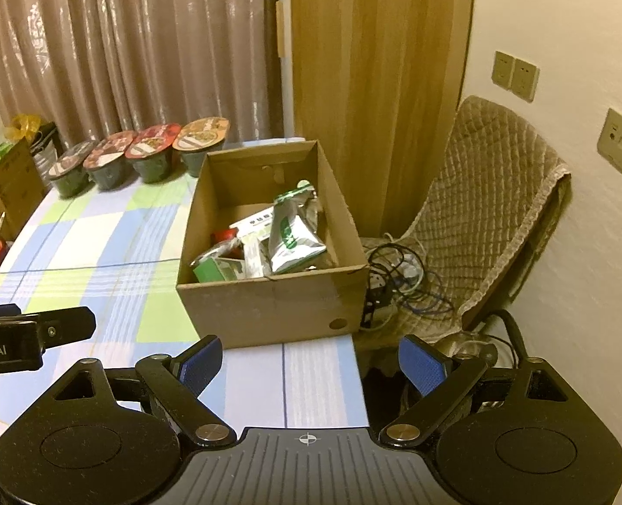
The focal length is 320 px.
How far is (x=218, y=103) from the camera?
1545 mm

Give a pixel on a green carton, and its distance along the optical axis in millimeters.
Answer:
[213, 268], 366 millimeters

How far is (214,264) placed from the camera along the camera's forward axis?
14.44 inches

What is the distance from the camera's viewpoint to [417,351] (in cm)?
11.4

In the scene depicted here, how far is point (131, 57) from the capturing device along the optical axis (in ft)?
4.138

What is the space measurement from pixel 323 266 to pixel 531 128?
53.2cm

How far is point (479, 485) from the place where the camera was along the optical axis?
0.126 ft

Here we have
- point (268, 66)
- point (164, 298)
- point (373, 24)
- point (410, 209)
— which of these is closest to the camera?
point (164, 298)

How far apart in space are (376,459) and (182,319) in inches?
17.86

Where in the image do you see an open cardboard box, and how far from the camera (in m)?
(264, 304), 0.360 m

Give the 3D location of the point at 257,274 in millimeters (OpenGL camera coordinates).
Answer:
(-68, -28, -418)

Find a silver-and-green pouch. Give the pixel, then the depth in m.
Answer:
(292, 234), 0.474 m

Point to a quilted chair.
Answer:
(490, 207)

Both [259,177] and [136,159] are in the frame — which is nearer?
[259,177]

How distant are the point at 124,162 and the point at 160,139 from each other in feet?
0.375

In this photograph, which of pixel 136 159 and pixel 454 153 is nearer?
pixel 136 159

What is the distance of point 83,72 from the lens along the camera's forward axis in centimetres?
121.9

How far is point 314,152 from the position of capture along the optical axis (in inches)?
23.25

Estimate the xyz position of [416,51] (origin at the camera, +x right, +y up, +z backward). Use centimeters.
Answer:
(28.9, 55.0, -73.7)

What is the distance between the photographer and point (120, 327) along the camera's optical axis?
1.432 ft

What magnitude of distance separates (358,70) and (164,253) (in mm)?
662
